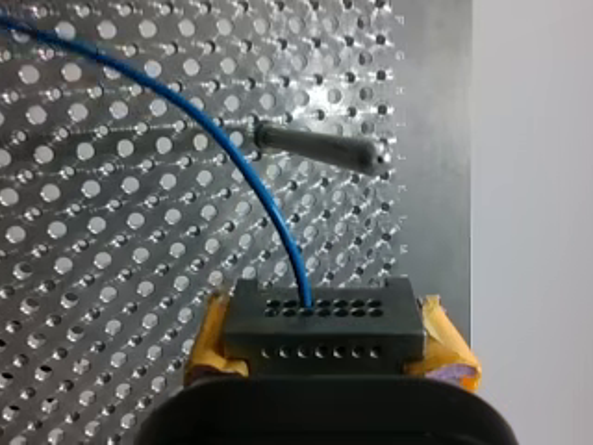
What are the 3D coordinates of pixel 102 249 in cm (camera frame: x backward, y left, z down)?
(-31.1, 10.7, 1.5)

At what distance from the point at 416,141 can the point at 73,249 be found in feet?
0.691

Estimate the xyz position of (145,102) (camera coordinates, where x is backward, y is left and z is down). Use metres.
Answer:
(-0.303, 0.080, -0.064)

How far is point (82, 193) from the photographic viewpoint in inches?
11.94

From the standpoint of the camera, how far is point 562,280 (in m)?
0.414

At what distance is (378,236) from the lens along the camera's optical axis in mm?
354

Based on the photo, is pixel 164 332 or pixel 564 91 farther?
pixel 564 91

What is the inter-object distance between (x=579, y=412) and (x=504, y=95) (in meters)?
0.265

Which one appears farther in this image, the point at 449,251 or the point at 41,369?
the point at 449,251

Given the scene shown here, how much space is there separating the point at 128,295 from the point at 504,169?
25.8 centimetres

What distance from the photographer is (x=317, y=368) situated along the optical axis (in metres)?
0.114

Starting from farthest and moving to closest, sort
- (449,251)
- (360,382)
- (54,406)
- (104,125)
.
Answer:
(449,251) > (54,406) > (104,125) > (360,382)

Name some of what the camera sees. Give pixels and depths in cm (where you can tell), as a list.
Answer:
- post [317,147]: 22.3 cm
- cable [284,230]

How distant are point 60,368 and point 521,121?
329 millimetres

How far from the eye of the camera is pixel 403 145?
34.7 cm

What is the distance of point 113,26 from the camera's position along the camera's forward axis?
11.51 inches

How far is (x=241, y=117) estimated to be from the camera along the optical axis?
0.318m

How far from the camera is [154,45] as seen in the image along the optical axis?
0.981 ft
